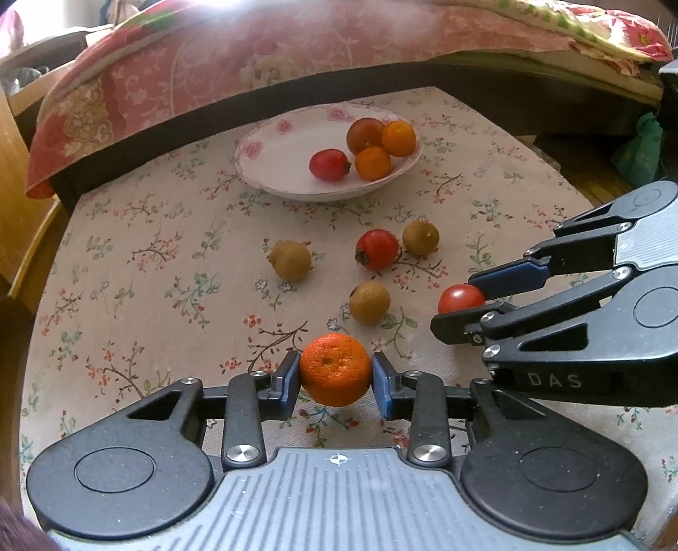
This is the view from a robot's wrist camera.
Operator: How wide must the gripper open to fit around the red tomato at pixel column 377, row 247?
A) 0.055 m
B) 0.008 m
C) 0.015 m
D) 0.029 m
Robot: D)
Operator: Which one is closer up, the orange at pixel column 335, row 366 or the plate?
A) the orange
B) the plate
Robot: A)
